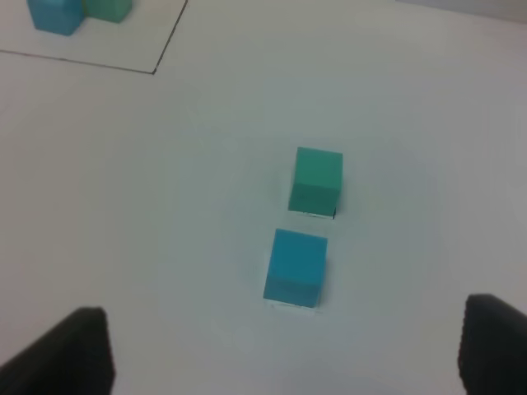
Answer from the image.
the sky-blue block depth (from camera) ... 14.2 inches
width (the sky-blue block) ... 1.6 inches
